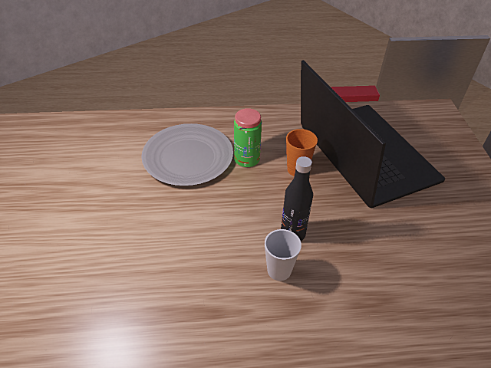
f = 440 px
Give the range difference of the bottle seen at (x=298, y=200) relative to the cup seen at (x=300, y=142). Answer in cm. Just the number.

-24

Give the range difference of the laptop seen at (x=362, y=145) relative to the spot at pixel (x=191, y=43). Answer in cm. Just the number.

-246

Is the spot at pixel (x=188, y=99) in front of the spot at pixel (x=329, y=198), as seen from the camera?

no

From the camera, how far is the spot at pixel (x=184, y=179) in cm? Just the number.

114

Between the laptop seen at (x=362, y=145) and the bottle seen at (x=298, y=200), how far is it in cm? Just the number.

22

